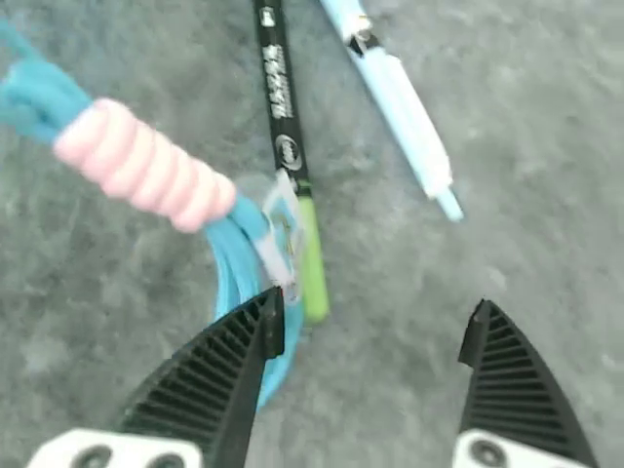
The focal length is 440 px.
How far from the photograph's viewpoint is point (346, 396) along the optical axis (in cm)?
16.2

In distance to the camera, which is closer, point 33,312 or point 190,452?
point 190,452

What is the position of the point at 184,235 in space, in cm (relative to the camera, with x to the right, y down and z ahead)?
(-4.9, 0.0, 15.9)

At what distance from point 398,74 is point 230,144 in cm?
6.5

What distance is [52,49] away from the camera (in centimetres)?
15.7

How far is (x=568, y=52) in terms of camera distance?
0.548 feet

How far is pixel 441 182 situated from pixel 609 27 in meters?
0.09

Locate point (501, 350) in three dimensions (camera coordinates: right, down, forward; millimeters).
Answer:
(43, 27, 104)

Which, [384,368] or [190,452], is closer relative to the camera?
[190,452]

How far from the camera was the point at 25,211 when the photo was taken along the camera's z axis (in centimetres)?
15.5

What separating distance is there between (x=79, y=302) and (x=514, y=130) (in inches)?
6.72

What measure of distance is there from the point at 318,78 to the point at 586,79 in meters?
0.10

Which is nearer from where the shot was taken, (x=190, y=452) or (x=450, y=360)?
(x=190, y=452)

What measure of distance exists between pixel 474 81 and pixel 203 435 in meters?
0.15

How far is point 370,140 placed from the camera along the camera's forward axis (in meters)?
0.16

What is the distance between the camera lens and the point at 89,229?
0.513ft

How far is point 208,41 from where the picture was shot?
0.528 ft

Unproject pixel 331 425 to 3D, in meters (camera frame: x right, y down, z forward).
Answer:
(0.004, 0.070, 0.162)

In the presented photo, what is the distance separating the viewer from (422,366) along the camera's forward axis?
6.43 inches

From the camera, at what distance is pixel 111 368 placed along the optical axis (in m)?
0.16

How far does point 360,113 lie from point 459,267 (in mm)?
68
